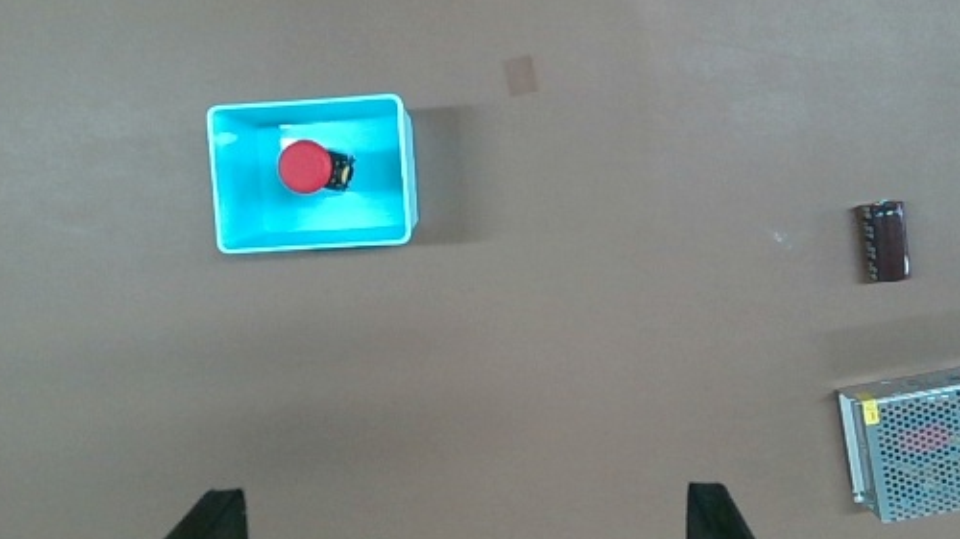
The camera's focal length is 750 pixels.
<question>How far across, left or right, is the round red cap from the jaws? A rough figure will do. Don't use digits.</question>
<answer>Fourteen centimetres to the left</answer>
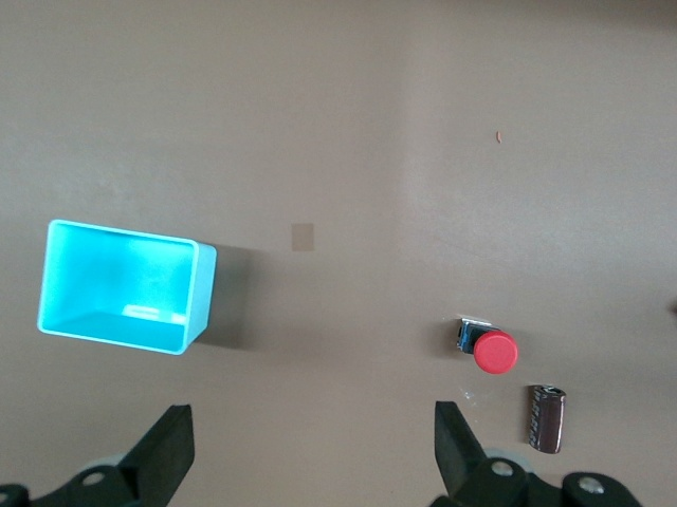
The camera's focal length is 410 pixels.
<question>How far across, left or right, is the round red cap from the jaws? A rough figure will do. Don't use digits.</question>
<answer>Fifteen centimetres to the right</answer>
